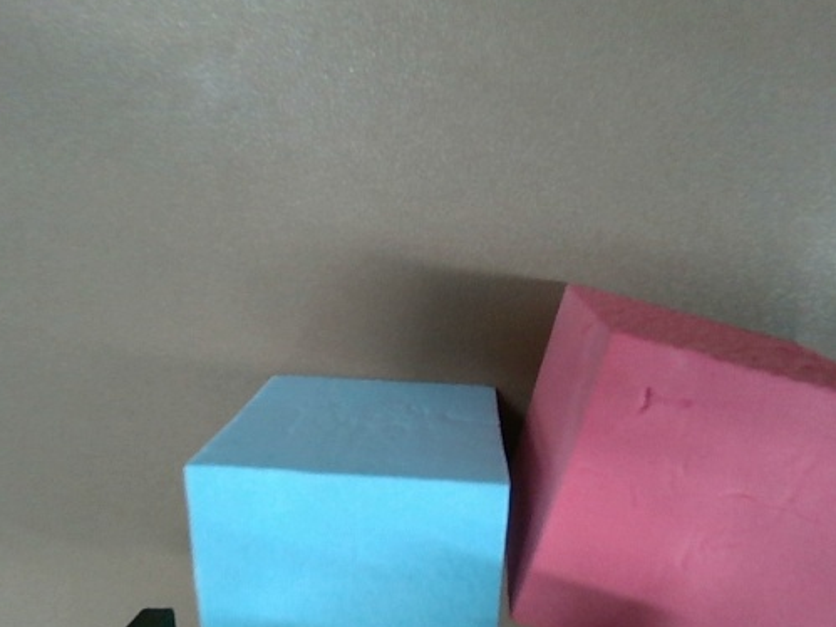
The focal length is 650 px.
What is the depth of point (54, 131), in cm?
16.0
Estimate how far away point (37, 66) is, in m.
0.155
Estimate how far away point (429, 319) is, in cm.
16.8
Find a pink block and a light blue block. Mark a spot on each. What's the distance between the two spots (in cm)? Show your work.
Pink block: at (721, 487), depth ≈ 11.4 cm
Light blue block: at (347, 498), depth ≈ 11.9 cm
Difference across the image ≈ 6.6 cm
Depth difference = 11.9 - 11.4 = 0.5 cm
Distance = sqrt(difference across the image^2 + depth difference^2) = sqrt(6.6^2 + 0.5^2) = 6.6 cm
